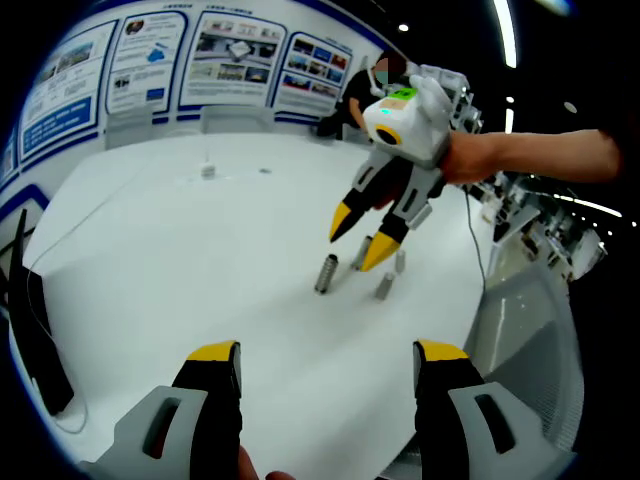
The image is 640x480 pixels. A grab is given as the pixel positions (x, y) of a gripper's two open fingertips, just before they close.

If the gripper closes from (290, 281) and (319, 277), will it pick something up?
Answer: No

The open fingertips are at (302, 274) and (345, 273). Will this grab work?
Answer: Yes

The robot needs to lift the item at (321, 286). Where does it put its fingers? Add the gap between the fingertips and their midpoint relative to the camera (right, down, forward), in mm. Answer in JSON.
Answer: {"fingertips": [[311, 277], [338, 273]], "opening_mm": 36, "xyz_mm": [2, 37, 252]}

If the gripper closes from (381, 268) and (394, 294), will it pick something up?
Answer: No

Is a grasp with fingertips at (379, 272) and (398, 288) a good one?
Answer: Yes

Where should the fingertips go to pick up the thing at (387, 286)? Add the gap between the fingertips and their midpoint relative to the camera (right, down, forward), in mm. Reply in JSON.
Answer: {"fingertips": [[373, 275], [398, 291]], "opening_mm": 47, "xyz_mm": [95, 59, 307]}

